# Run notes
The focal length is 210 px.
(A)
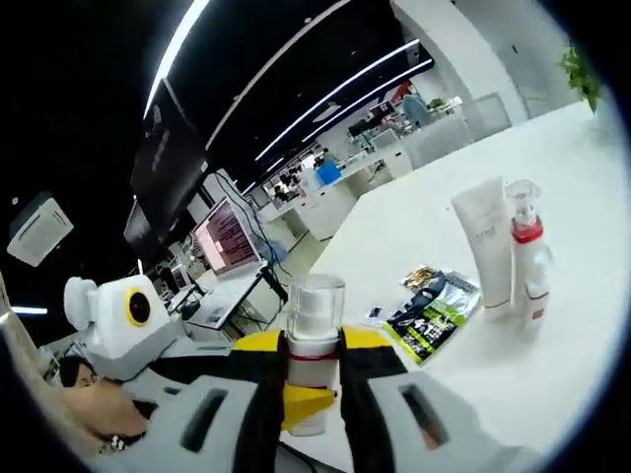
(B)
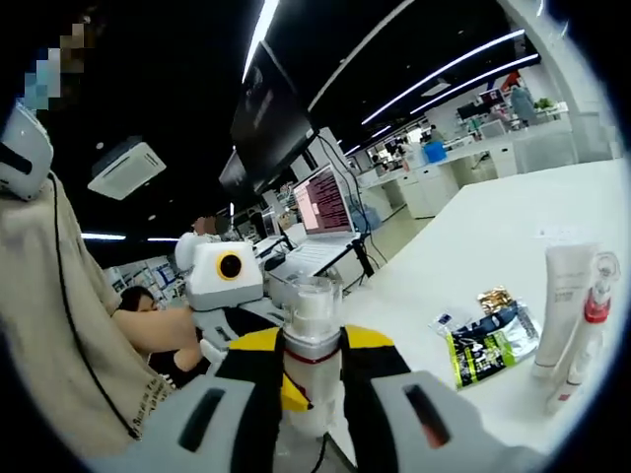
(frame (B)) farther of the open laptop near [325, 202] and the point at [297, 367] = open laptop near [325, 202]
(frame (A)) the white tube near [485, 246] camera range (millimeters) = 151
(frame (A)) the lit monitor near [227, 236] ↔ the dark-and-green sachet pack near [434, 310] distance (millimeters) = 614
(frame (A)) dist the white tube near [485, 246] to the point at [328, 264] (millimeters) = 547
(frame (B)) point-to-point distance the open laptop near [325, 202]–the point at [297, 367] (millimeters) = 621
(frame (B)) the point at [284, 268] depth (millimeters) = 708
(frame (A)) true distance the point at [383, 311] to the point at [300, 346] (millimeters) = 304
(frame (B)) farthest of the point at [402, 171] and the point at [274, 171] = point at [402, 171]
